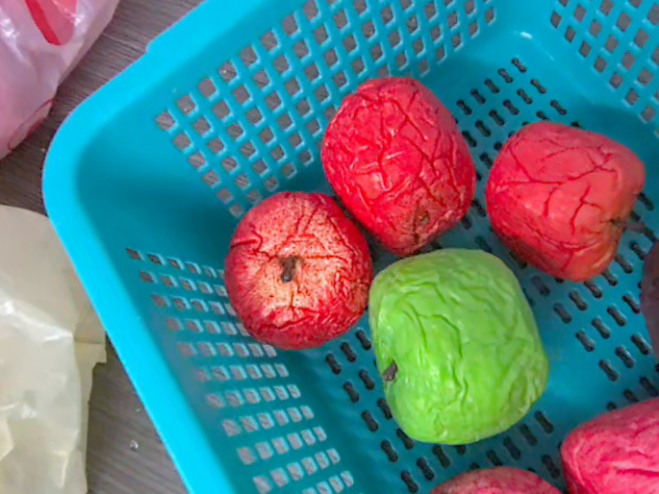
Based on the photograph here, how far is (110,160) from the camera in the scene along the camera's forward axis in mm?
254

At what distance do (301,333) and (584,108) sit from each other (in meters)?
0.177

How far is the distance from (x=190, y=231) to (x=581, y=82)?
20.4 cm

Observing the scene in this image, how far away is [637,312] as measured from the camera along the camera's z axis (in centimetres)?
28.8

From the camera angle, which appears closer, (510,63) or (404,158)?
(404,158)

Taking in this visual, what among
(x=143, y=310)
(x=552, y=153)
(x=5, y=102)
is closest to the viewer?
(x=143, y=310)

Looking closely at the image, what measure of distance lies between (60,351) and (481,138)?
21.6 centimetres

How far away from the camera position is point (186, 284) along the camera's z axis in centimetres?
26.9

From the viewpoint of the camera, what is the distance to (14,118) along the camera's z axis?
337 millimetres

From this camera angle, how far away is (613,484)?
0.219 metres

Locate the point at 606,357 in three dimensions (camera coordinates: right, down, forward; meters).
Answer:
(0.123, 0.045, 0.282)

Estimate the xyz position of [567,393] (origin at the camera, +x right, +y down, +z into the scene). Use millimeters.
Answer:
(105, 60, 282)

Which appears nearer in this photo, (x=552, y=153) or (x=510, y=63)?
(x=552, y=153)

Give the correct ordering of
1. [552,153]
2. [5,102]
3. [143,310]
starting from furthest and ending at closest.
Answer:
[5,102]
[552,153]
[143,310]

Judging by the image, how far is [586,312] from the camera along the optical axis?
28.9cm

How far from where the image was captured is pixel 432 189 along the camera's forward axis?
264 millimetres

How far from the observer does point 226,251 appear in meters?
0.319

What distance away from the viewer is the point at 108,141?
0.823 feet

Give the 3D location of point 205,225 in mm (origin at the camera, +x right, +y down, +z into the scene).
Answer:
(-57, -10, 305)

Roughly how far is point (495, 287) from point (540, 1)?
0.513ft

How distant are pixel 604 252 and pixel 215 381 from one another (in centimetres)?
16.5

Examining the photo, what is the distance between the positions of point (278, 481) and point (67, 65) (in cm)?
24.1
